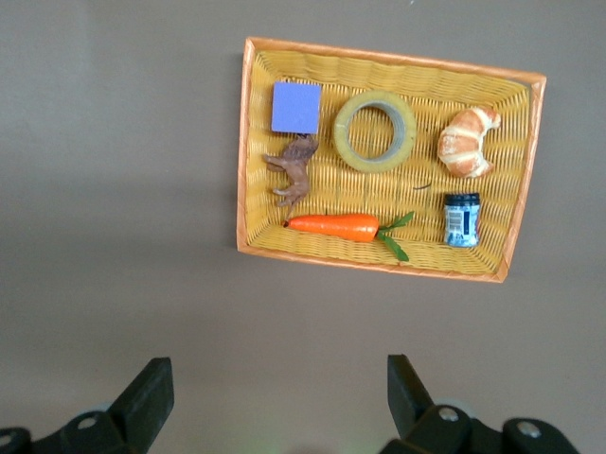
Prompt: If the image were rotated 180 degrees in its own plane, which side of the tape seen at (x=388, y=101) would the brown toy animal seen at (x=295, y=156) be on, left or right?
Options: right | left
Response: right

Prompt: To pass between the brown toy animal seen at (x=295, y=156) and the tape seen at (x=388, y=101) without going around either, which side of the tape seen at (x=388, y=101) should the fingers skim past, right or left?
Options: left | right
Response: left

